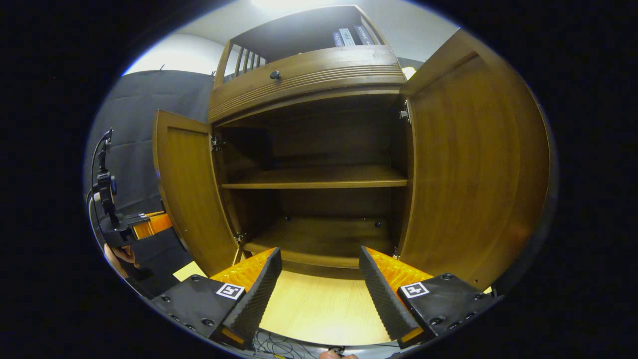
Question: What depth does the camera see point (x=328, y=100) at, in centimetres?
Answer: 32.7 centimetres

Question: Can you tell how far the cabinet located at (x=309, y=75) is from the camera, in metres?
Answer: 0.282 metres

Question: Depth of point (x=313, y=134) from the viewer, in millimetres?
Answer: 631 millimetres

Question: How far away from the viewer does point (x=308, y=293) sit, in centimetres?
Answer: 40.3 centimetres

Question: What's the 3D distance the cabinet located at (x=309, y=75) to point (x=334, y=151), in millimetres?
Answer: 381 millimetres

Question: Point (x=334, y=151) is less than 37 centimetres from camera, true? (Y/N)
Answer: N

